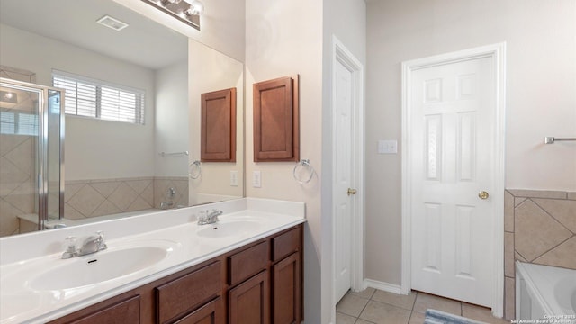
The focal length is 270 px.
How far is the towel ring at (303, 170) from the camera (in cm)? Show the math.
Edge pixels: (304, 159), (304, 184)
Real size ≈ 16.8 cm
Size in the image = 184 − 159 = 25 px
Depth = focal length × real size ÷ size in the image = 270 × 16.8 ÷ 25 = 181.4 cm
